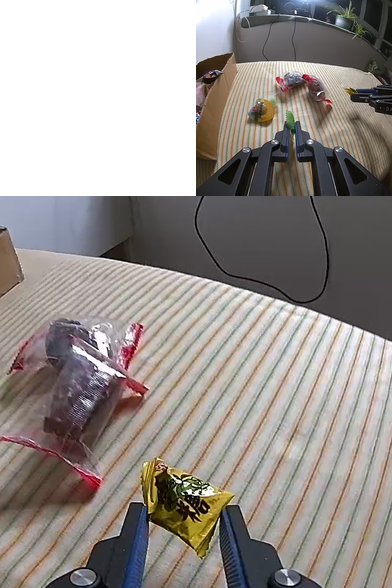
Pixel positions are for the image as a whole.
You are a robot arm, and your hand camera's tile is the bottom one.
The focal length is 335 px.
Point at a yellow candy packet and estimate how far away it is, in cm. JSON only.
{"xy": [186, 502], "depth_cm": 11.8}
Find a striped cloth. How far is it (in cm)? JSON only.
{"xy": [340, 424], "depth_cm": 17.4}
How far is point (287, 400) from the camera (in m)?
0.187
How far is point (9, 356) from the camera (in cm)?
23.1
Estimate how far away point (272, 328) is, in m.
0.223
